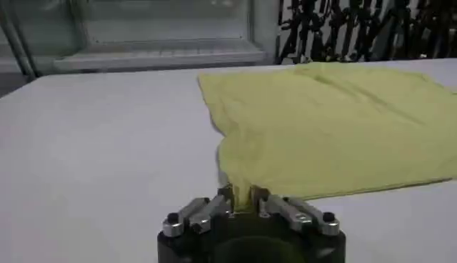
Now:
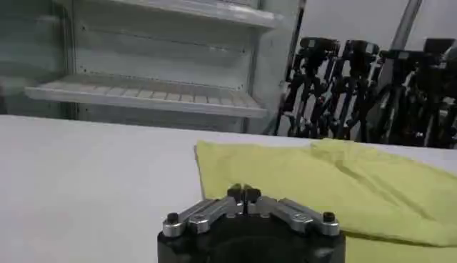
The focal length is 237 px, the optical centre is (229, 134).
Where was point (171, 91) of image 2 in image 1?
[178, 48]
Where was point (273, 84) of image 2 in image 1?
[271, 28]
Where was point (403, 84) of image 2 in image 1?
[408, 6]
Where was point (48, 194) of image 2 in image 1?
[102, 110]
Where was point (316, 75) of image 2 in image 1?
[314, 10]
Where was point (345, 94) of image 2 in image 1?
[345, 27]
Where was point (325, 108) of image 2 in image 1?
[328, 46]
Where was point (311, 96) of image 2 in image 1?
[309, 32]
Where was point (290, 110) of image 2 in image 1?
[293, 52]
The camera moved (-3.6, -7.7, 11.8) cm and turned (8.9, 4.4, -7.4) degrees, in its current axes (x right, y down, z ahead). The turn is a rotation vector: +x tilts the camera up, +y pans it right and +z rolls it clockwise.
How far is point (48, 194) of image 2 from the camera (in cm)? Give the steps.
In image 1: (102, 110)
Lens distortion: small
Corrected for the turn = (102, 110) rotated by (-8.9, -4.4, 7.4) degrees = (81, 129)
Disparity in y = 129 − 194 = -65 px
Pixels from centre = 129 − 134 = -5 px
Depth = (focal length × move down − pixels from centre × move ahead) / disparity = (237 × (-7.7) − (-5) × 11.8) / (-65) = (-1824.9 − (-59)) / (-65) = -1765.9 / (-65) = 27.2 cm
